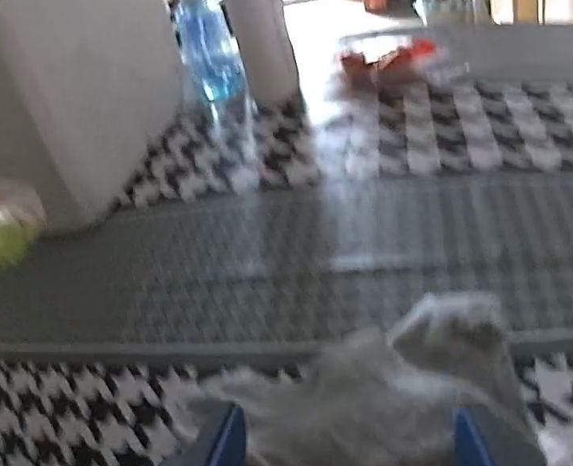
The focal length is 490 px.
distance from the spot at [355, 432] to the spot at pixel [102, 153]?
Answer:
About 252 millimeters.
nearer the camera? the spot at [355, 432] or the spot at pixel [521, 133]
Answer:
The spot at [355, 432].
How much farther from the viewer is the spot at pixel [67, 212] than the spot at pixel [524, 179]?
Answer:
About 55 millimeters.
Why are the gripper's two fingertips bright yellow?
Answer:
The fingertips aren't yellow; they're blue.
In three-dimensional space, how far apart are the spot at pixel [524, 179] and the spot at pixel [521, 133]?
Answer:
About 51 millimeters.
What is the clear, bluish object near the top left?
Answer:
A plastic bottle
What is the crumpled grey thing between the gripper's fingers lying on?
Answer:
A black and white patterned surface
